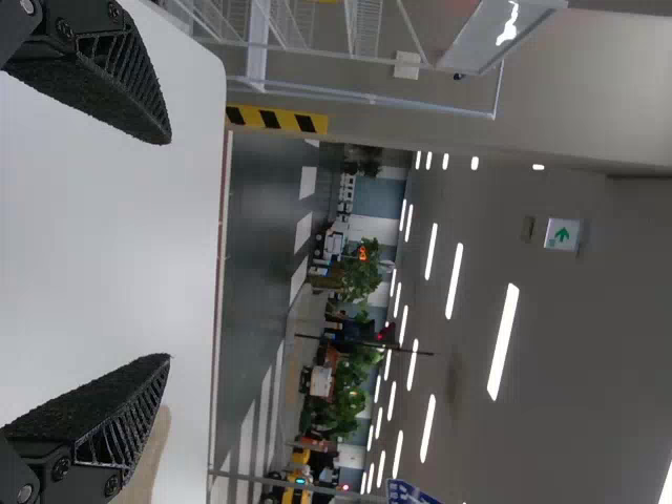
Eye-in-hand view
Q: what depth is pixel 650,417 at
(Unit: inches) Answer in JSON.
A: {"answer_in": 87.7}
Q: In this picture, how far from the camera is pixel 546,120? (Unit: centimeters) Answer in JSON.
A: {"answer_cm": 202.1}
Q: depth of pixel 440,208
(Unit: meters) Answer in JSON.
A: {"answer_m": 8.615}
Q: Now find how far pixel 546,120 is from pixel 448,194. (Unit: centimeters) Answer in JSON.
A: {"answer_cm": 609.7}
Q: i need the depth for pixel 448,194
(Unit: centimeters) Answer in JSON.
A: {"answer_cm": 799.4}
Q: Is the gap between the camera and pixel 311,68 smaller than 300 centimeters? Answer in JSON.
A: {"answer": true}
